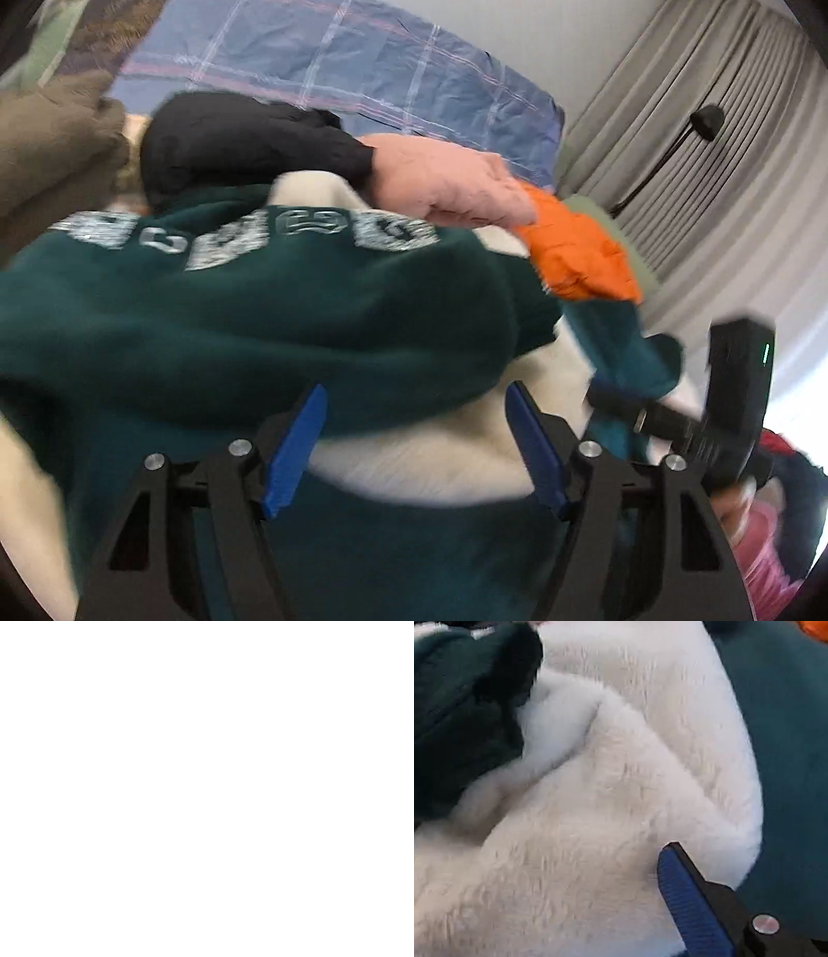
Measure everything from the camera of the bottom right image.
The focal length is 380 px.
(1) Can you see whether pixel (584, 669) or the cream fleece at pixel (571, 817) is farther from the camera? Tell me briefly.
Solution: Probably pixel (584, 669).
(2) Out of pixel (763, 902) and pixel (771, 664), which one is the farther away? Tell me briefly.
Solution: My answer is pixel (771, 664).
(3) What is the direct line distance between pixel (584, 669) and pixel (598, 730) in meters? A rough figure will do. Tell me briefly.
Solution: I get 0.05 m.
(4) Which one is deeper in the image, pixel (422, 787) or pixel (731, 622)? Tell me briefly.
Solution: Pixel (731, 622) sits farther back.
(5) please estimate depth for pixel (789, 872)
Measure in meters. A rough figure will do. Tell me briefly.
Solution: The depth is 0.15 m.
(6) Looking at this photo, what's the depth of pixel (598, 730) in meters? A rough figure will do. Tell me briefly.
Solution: It's 0.14 m away.
